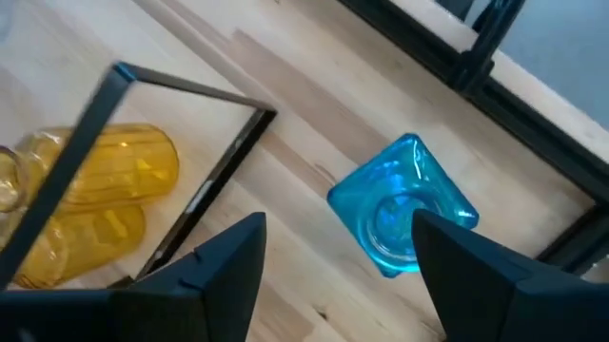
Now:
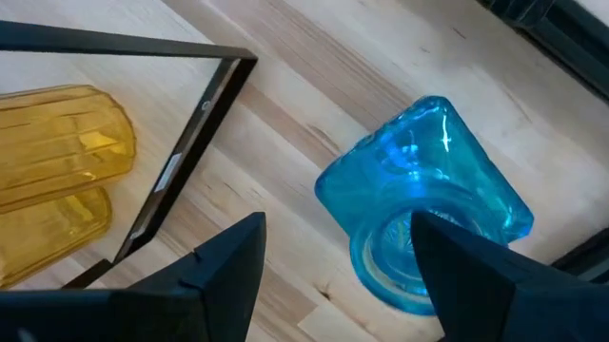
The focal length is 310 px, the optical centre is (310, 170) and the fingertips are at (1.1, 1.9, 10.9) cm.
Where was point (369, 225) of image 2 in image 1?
[367, 216]
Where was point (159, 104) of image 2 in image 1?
[202, 141]
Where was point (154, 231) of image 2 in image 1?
[172, 253]
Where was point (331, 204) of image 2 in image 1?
[338, 205]
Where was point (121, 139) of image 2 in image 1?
[166, 166]
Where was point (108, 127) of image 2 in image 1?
[159, 156]
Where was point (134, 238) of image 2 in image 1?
[156, 259]
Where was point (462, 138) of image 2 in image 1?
[427, 158]
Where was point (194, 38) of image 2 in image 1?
[235, 92]
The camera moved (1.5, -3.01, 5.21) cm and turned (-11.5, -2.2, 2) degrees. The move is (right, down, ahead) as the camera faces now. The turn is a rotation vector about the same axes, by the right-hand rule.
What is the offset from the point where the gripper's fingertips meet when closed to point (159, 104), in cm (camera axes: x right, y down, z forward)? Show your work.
In image 1: (202, 141)
Lens distortion: small
With the camera's turn undone = (202, 141) rotated by (11.5, 2.2, -2) degrees = (209, 81)
Parallax in x = 209 - 159 = 50 px
Pixels from centre = 209 - 310 = -101 px
Depth = (focal length * move right - pixels from centre * move ahead) / parallax = (310 * 1.5 - (-101) * 5.21) / 50 = (465 - (-526.21)) / 50 = 991.21 / 50 = 19.8 cm
Right of the camera = (x - centre x) * depth / focal length = (159 - 310) * 19.8 / 310 = -9.6 cm
Down from the camera = (y - centre y) * depth / focal length = (104 - 170) * 19.8 / 310 = -4.2 cm
Offset = (right, down, depth) - fingertips = (-9.6, -4.2, 19.8) - (1.1, 1.9, 10.9) = (-10.7, -6.1, 8.9) cm
Between the fingers? no
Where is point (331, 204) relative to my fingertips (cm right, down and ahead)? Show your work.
In image 1: (338, 205)
Lens distortion: small
With the camera's turn undone = (338, 205) rotated by (11.5, 2.2, -2) degrees = (350, 141)
Parallax in y = 141 - 204 = -63 px
Pixels from centre = 141 - 170 = -29 px
Depth = (focal length * move down - pixels from centre * move ahead) / parallax = (310 * (-3.01) - (-29) * 5.21) / (-63) = (-933.1 - (-151.09)) / (-63) = -782.01 / (-63) = 12.4 cm
Right of the camera = (x - centre x) * depth / focal length = (331 - 310) * 12.4 / 310 = 0.8 cm
Down from the camera = (y - centre y) * depth / focal length = (204 - 170) * 12.4 / 310 = 1.4 cm
Offset = (right, down, depth) - fingertips = (0.8, 1.4, 12.4) - (1.1, 1.9, 10.9) = (-0.3, -0.5, 1.5) cm
Between the fingers? no
